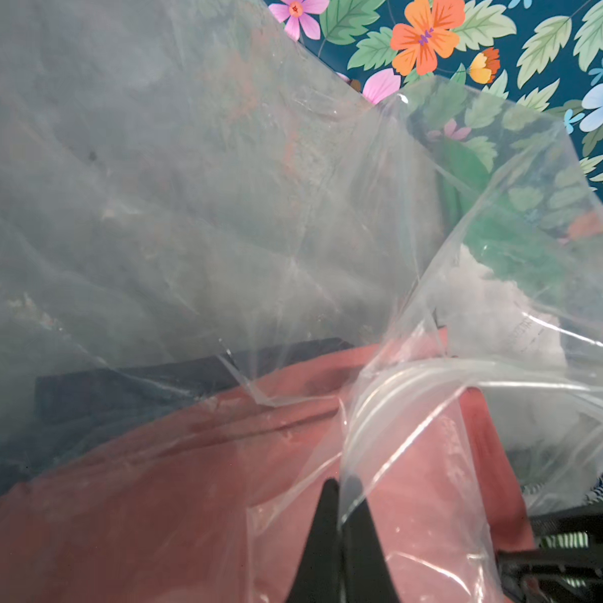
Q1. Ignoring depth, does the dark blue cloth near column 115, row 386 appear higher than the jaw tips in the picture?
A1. Yes.

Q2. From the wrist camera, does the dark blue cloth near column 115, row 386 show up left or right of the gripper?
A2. Left.

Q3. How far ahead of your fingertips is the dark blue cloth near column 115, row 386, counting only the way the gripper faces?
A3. 5.8 centimeters.

